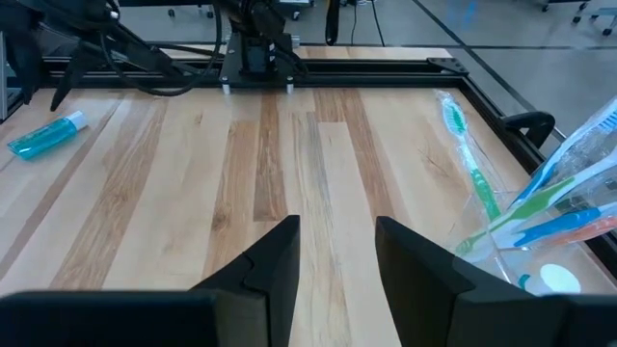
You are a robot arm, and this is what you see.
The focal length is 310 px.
Can you tell how far the spot at pixel column 514, row 184 is from the camera? Answer in centimeters. Number only. Answer: 40.0
70 centimeters: is the spot at pixel column 263, row 146 farther than that from the camera? Answer: No
What's the spatial distance between the spot at pixel column 204, row 301 and the spot at pixel column 174, row 191? Answer in centimeters. Number only. Answer: 36.2
How far is the spot at pixel column 263, row 146 from the spot at pixel column 222, row 173? Answer in centimeters. Number only. Answer: 7.0
depth from camera for the spot at pixel column 107, row 280
Answer in centimeters. Number only. Answer: 28.6
